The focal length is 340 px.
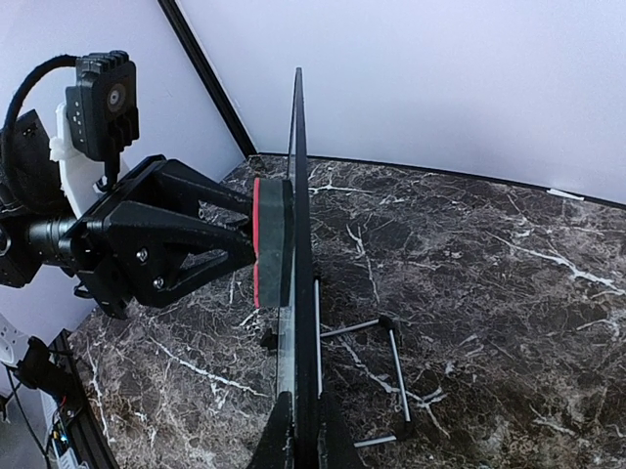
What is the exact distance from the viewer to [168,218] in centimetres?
16.1

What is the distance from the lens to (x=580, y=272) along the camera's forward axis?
32.1 centimetres

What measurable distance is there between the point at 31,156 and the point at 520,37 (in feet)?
1.795

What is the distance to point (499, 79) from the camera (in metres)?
0.399

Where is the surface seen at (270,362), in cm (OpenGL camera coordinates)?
(-4.4, -16.7, -41.9)

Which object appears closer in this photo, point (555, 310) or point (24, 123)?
point (24, 123)

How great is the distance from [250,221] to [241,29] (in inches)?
25.63

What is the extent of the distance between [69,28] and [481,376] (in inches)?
38.77

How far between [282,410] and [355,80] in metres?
0.608

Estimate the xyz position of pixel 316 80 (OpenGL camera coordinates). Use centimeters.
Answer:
(2.5, 31.6, -63.5)

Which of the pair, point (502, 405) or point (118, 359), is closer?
point (502, 405)

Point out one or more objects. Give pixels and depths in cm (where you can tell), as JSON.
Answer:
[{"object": "eraser", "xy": [270, 241], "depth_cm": 15.8}, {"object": "thin wire stand", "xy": [398, 374]}, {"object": "board", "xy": [296, 244], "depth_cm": 11.8}]

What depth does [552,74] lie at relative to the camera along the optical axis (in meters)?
0.336

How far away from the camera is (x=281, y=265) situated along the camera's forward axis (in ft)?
0.533

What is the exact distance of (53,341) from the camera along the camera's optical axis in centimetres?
65.8

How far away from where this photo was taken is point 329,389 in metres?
0.361

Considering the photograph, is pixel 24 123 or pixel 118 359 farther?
pixel 118 359

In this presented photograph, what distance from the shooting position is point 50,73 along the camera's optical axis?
1.760 ft
